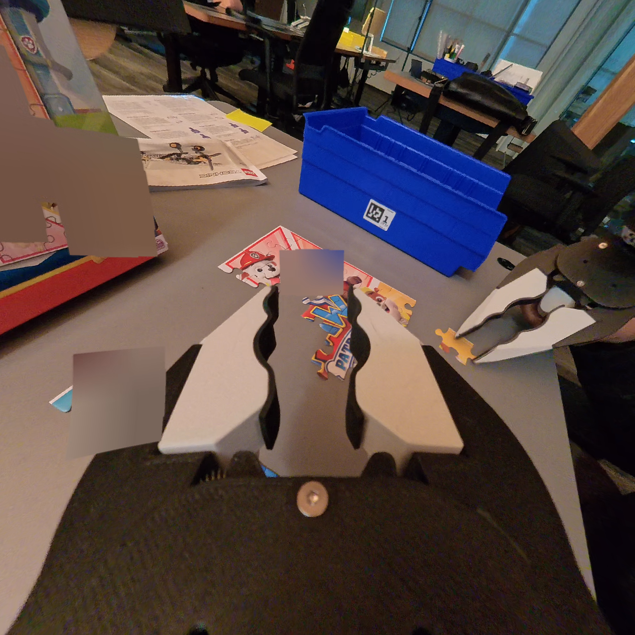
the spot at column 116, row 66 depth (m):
2.57
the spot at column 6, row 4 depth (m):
0.14
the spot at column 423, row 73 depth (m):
1.62
